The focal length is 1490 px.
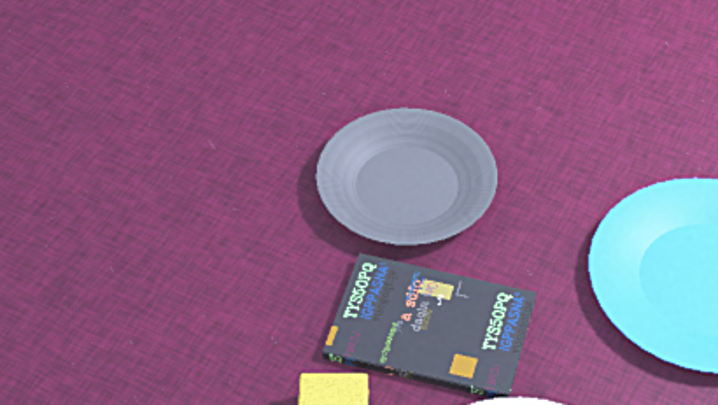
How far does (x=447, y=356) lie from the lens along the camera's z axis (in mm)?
1510

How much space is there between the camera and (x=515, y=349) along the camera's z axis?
4.968 ft

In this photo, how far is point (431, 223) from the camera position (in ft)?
5.349

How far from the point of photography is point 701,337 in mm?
1528

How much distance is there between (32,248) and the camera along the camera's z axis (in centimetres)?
162.6

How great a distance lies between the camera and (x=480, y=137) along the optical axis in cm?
169.0

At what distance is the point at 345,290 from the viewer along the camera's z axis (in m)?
1.567

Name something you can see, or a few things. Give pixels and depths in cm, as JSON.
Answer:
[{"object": "plate", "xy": [407, 176], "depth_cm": 167.9}]

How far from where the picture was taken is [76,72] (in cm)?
179.7
